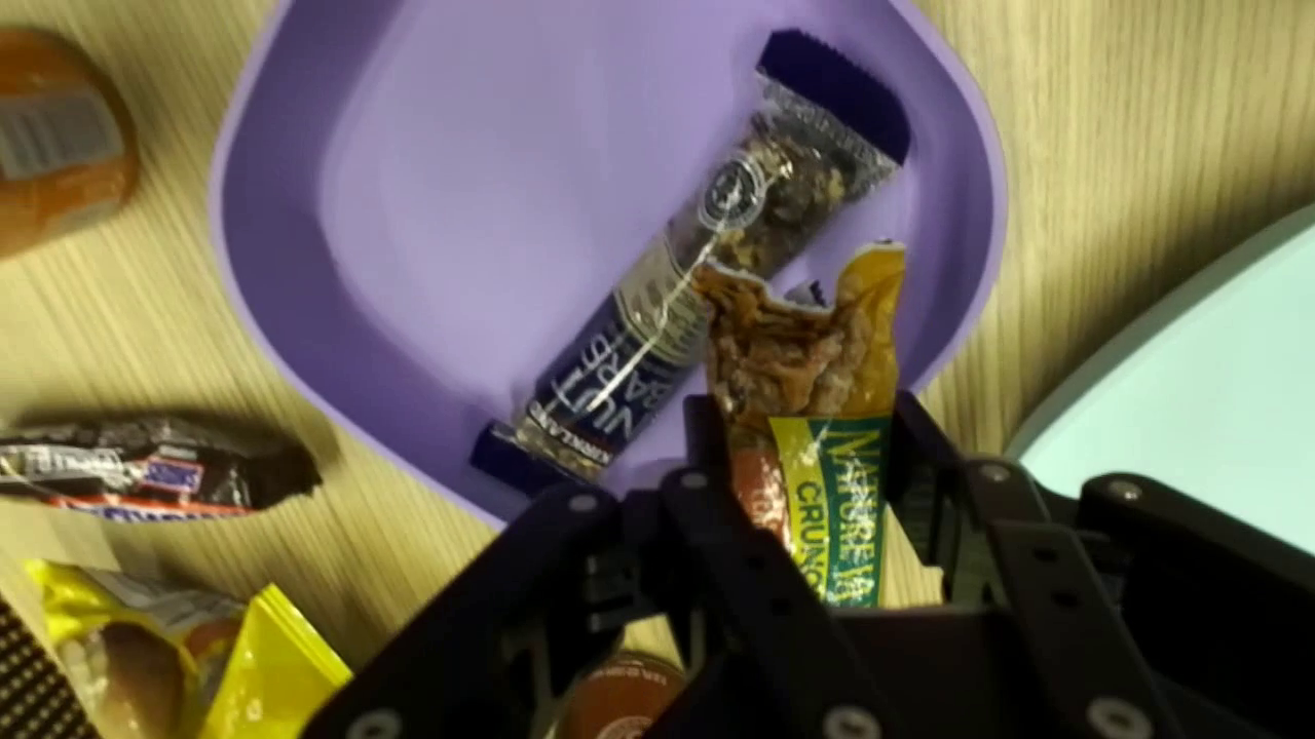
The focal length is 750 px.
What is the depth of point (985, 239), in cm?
18.7
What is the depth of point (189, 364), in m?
0.255
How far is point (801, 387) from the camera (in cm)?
15.3
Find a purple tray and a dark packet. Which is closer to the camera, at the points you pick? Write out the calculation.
Purple tray: pixel (473, 142), depth ≈ 21.3 cm
Dark packet: pixel (148, 468), depth ≈ 24.8 cm
Depths: 21.3 < 24.8
Closer to the camera: purple tray
